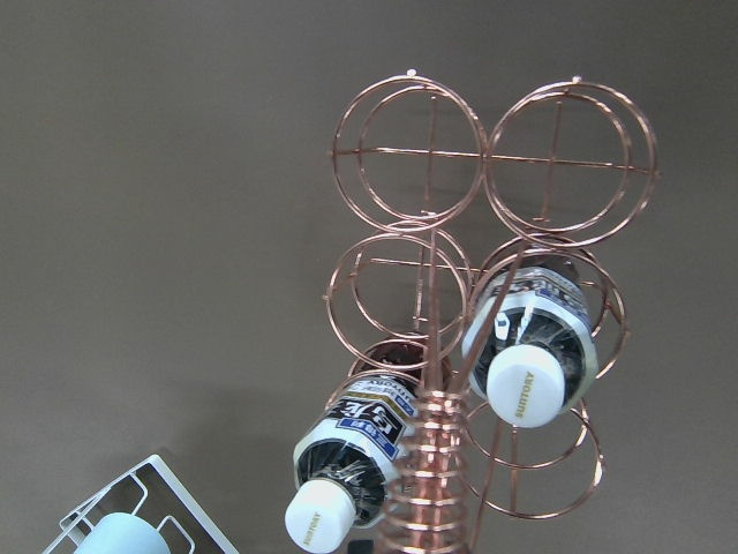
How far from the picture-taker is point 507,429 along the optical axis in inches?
19.50

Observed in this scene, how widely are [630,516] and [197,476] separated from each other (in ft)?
1.372

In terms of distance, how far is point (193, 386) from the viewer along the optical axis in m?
0.520

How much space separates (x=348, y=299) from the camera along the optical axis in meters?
0.487

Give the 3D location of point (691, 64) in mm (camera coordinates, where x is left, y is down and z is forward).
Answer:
(-252, -169, 419)

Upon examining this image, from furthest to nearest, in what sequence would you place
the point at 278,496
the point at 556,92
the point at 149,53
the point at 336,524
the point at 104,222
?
the point at 278,496
the point at 104,222
the point at 149,53
the point at 556,92
the point at 336,524

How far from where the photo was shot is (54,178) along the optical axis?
0.492 m

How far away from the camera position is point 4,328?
529mm

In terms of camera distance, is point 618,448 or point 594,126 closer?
point 594,126

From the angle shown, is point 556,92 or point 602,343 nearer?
point 556,92

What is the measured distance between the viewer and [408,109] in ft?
1.470

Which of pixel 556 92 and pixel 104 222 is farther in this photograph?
pixel 104 222

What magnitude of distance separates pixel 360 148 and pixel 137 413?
339mm

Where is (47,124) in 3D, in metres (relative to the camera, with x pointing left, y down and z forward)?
(0.290, -0.141, 0.483)

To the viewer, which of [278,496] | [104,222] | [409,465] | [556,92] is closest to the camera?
[409,465]

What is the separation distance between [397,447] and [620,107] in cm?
32.2

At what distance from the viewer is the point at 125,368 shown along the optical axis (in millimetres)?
523

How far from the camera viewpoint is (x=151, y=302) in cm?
50.7

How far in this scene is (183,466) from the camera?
1.766 feet

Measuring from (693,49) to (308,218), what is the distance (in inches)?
13.27

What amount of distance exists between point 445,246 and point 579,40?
0.194 m

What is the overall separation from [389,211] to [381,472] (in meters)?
0.232

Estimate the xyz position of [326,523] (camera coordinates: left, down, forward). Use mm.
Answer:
(22, 125, 276)
